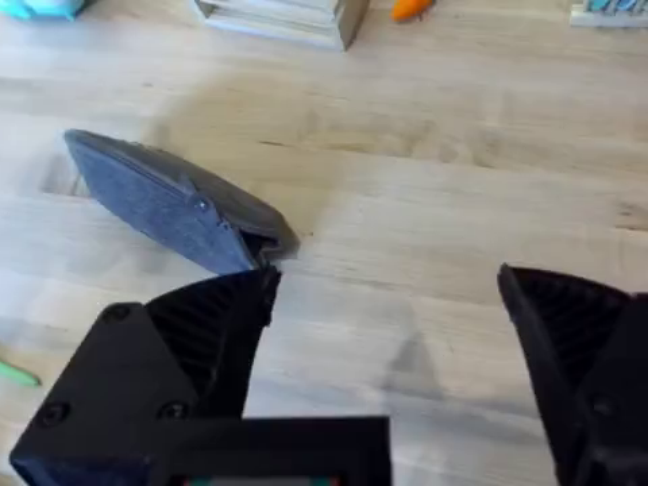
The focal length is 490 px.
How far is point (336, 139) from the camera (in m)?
0.52
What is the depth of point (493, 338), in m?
0.44
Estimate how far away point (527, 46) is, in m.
0.53
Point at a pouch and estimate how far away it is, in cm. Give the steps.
Location: (168, 203)
Opposite edges: (64, 141), (277, 258)
Size in pixels = √((277 − 64)² + (258 − 141)²) = 243 px
Real size ≈ 22.4 cm
Depth = focal length × real size / size in pixels = 490 × 22.4 / 243 = 45.2 cm
